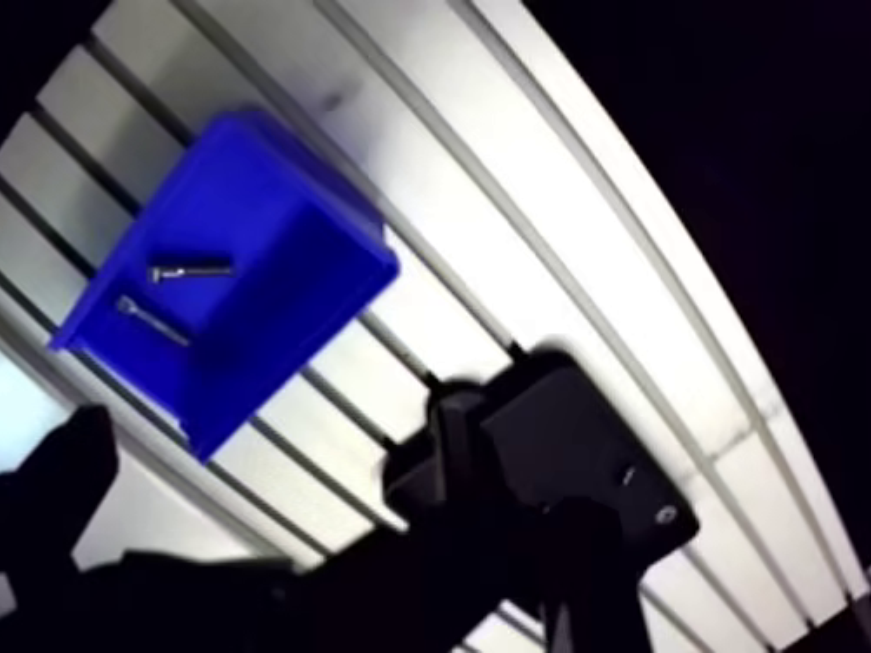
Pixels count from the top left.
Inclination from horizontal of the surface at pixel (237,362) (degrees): 76
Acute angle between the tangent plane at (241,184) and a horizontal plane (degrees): 2
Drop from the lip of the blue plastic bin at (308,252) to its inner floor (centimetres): 7.2
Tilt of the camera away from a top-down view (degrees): 27
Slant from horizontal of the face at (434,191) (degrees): 0
